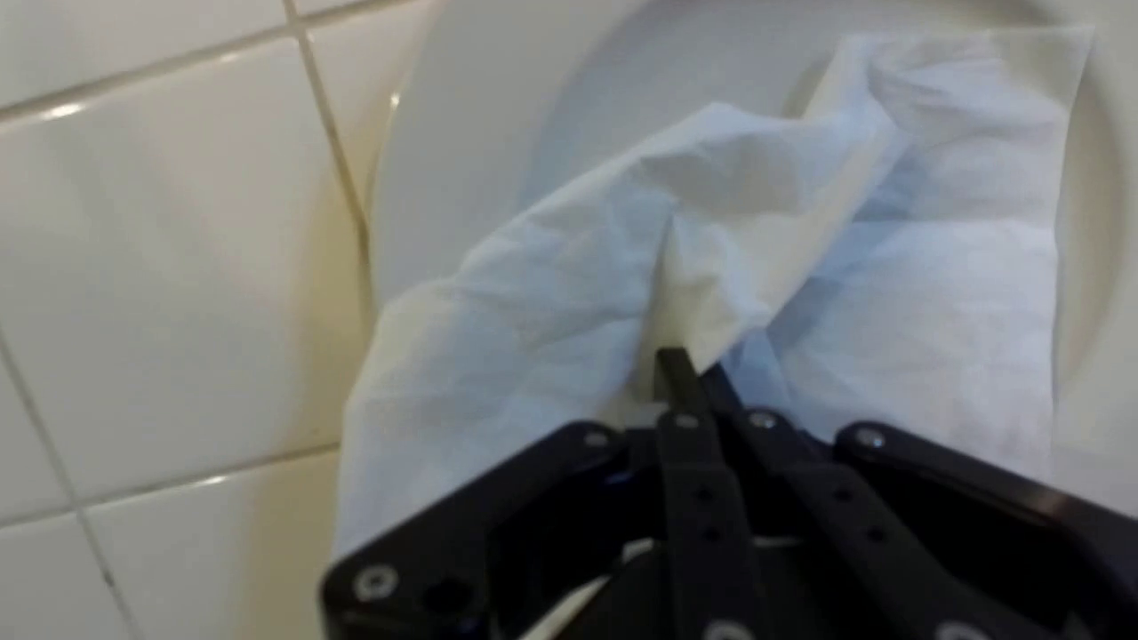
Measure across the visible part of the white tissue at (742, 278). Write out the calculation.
Actual span ≈ 17.3 cm
Edge pixels: (380, 319), (1055, 244)
Apparent span = √((1055 − 380)² + (319 − 244)²) = 679 px
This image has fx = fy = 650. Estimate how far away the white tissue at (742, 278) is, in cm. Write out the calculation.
Distance = focal length × actual span / apparent span = 650 × 17.3 / 679 = 16.6 cm
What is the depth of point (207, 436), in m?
0.194
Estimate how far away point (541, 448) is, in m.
0.118
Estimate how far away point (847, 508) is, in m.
0.094
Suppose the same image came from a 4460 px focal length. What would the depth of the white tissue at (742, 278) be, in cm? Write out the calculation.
Distance = focal length × actual span / apparent span = 4460 × 17.3 / 679 = 113.6 cm
